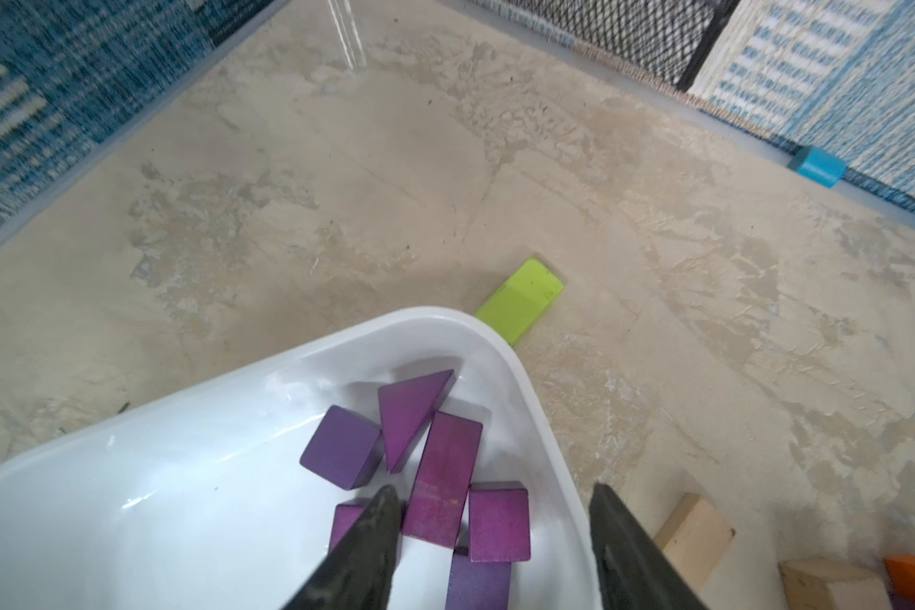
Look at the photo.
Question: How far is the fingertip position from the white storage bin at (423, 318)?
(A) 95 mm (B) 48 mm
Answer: A

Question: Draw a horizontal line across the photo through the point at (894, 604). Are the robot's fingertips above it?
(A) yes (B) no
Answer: A

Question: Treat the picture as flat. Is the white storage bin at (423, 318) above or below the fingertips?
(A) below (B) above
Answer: B

